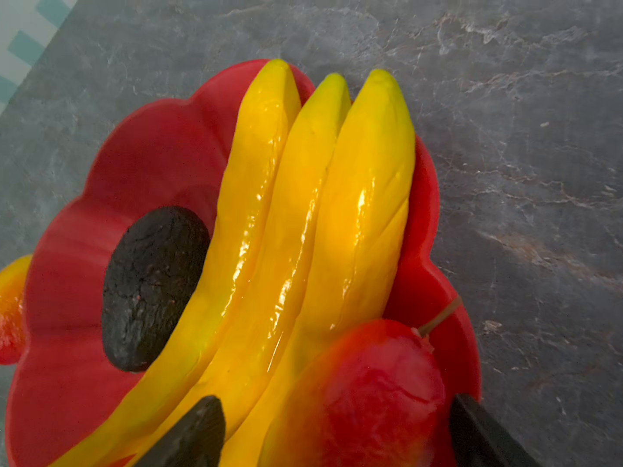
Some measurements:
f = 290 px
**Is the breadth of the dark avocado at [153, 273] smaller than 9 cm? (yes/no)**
yes

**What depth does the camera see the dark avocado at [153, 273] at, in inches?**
~6.3 in

